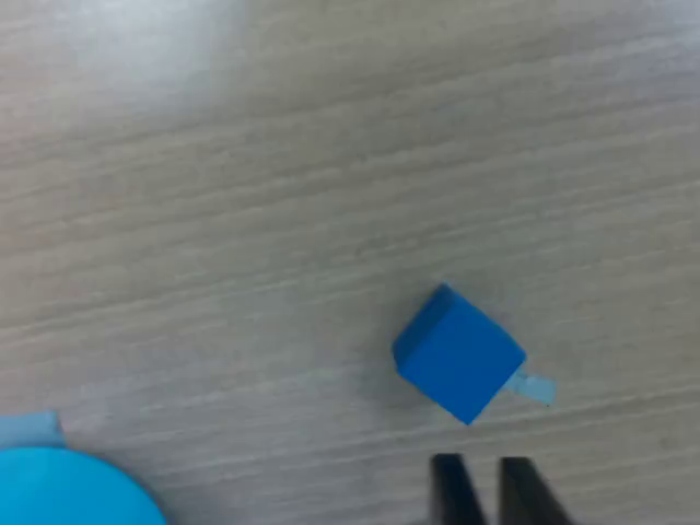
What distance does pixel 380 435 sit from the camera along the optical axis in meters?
0.211

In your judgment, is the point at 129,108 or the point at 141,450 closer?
the point at 129,108

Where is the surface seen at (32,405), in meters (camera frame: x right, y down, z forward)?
(-0.098, 0.043, 0.209)

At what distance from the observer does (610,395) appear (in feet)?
0.683

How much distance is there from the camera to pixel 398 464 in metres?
0.213

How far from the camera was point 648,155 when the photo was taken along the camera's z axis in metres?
0.193

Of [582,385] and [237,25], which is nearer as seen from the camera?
[237,25]

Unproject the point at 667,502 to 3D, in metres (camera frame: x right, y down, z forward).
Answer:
(0.102, 0.076, 0.216)

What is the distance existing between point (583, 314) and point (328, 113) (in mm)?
97

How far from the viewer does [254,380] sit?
207mm

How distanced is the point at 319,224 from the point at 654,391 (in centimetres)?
11.5

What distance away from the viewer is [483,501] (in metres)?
0.216

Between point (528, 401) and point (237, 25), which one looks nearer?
point (237, 25)

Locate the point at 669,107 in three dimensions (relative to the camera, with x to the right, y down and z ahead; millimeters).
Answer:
(90, -44, 190)

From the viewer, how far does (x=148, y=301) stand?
0.663 feet

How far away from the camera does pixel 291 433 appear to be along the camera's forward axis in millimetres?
211

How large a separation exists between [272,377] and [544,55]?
12.3 cm

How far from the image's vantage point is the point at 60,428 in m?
0.210

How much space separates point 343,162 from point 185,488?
115 millimetres
